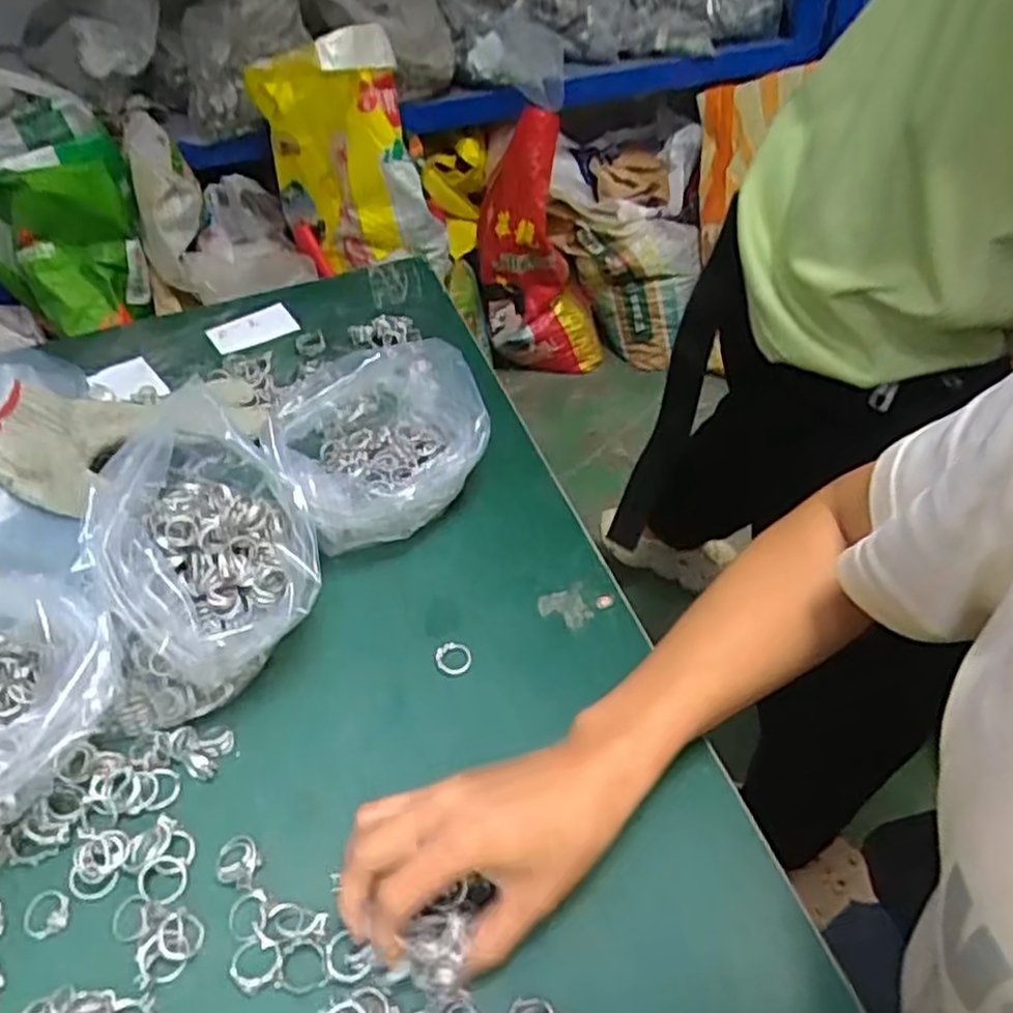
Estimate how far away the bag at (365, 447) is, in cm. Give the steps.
Opposite edges: (286, 475), (475, 380)
Real size ≈ 14.7 cm
Apparent size = √((475 - 286)² + (475 - 380)²) = 212 px
Focal length ≈ 780 px
Depth = focal length × real size / apparent size = 780 × 14.7 / 212 = 54.1 cm
